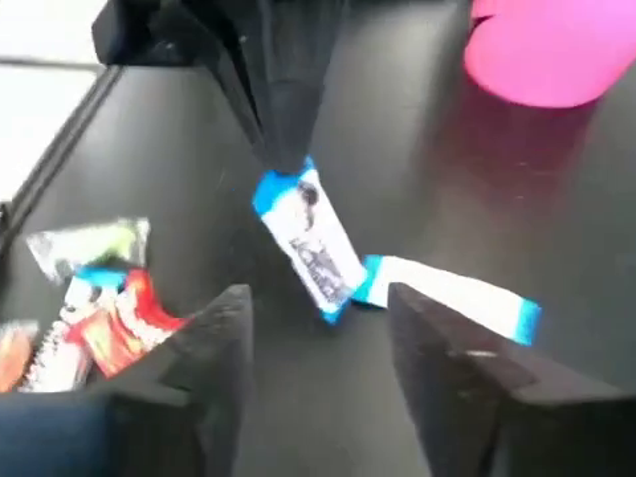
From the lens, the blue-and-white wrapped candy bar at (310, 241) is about 181mm away.
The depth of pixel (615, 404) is 46mm.
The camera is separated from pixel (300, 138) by 163mm.
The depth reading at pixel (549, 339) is 241mm.
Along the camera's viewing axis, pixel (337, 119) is 339mm out.
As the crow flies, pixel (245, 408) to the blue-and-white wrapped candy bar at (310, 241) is 99mm.
